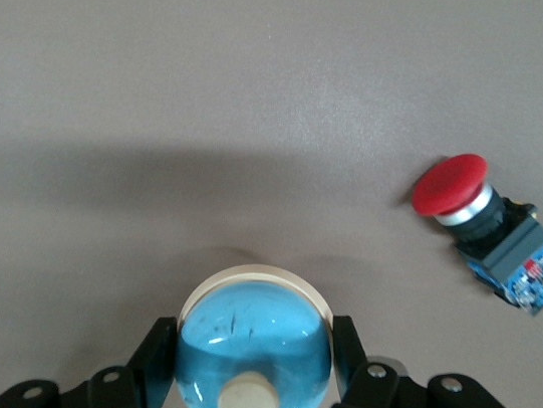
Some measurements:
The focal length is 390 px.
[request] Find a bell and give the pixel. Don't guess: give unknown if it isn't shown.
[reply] 254,356
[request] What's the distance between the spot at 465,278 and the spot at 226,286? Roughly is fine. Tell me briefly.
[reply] Roughly 13 cm in a straight line.
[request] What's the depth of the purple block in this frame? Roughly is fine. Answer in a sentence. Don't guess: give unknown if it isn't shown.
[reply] unknown
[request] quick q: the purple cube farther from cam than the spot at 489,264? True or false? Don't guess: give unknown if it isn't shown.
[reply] unknown
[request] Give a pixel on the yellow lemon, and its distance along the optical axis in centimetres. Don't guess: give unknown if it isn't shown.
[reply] unknown
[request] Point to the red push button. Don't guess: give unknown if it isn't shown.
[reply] 488,230
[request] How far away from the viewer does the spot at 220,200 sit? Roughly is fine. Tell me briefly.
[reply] Close to 19 cm.
